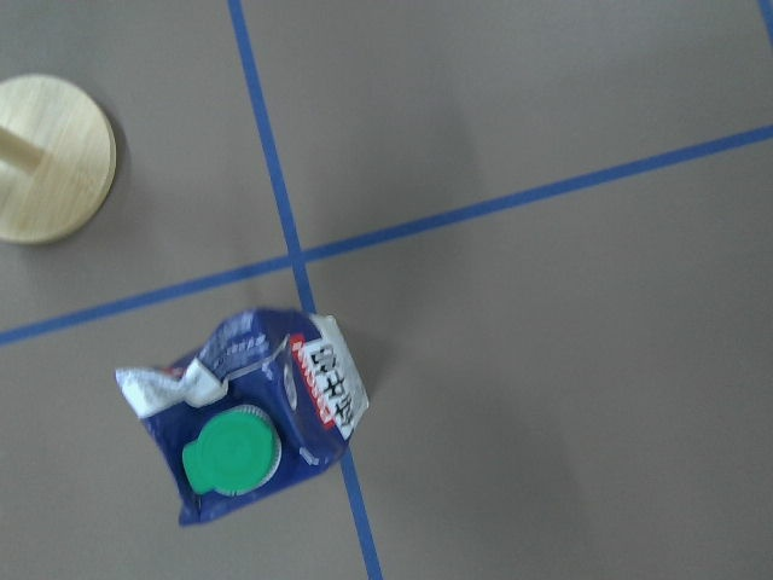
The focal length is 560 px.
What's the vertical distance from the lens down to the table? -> It's 16.7 inches up.
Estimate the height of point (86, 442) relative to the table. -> Its height is 0.0 inches.
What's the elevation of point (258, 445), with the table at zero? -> It's 7.8 inches up.
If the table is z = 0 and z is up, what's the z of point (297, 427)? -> Its height is 7.5 inches.
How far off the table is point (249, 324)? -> Its height is 7.9 inches.
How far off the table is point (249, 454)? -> It's 7.8 inches up.
